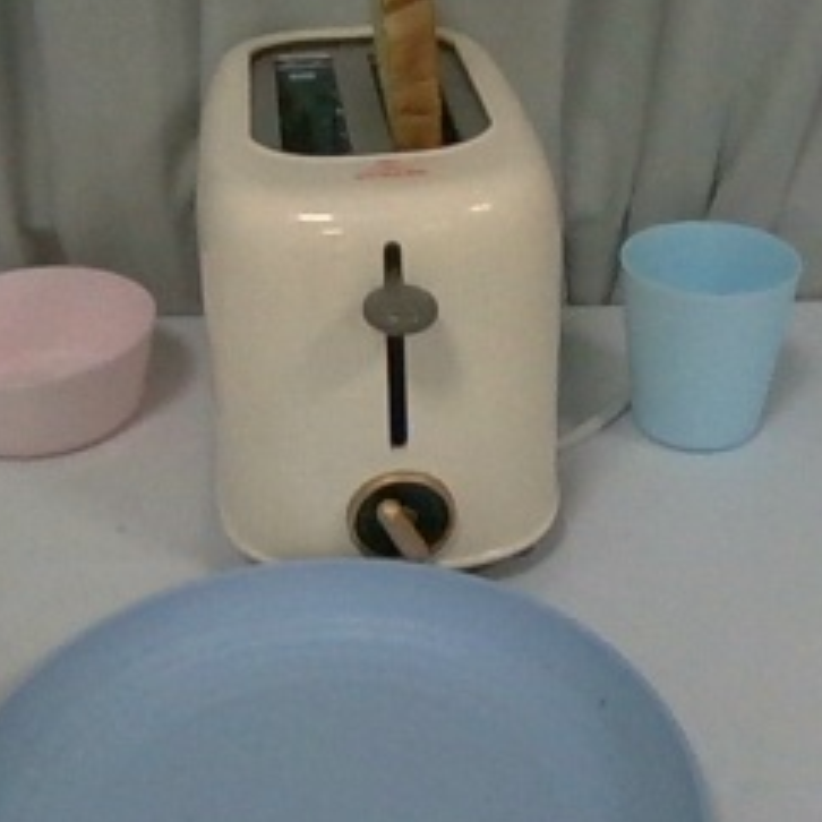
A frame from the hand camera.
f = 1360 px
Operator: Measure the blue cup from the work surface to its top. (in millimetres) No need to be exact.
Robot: roughly 82 mm
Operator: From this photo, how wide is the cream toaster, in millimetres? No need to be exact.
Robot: roughly 124 mm
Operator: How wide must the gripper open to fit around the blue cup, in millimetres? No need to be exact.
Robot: roughly 63 mm
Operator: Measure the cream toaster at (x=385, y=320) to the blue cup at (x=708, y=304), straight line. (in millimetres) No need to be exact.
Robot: roughly 180 mm
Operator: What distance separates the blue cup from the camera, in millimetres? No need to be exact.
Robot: roughly 554 mm
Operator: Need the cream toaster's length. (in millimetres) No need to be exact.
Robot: roughly 183 mm
